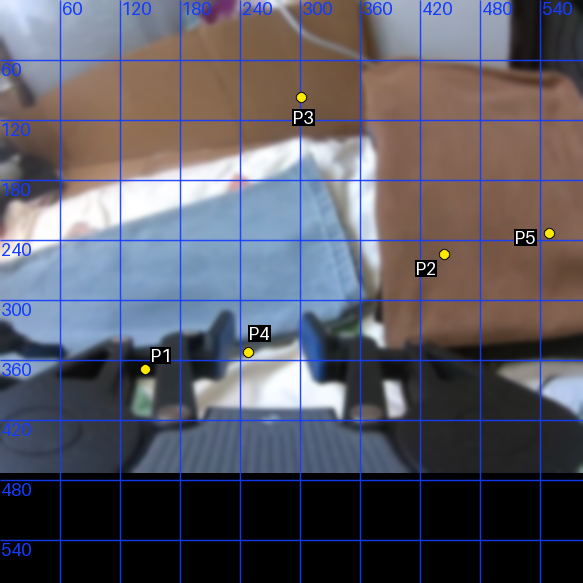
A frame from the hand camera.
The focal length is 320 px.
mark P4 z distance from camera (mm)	270
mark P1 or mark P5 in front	mark P1
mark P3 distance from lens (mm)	436
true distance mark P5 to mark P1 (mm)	258
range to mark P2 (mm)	210
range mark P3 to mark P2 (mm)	320
